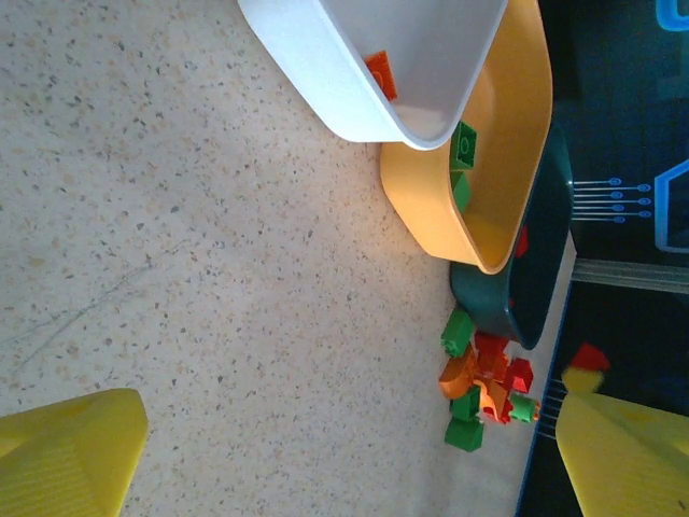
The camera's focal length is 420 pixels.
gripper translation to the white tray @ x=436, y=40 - Right 64mm, up 76mm, forward 293mm.
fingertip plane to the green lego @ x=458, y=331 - 288mm.
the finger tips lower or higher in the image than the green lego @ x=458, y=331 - Lower.
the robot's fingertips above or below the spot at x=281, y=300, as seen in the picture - Below.
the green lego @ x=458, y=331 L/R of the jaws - Right.
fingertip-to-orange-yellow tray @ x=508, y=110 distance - 448mm.
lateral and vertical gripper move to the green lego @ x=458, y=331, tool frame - Right 111mm, down 193mm.
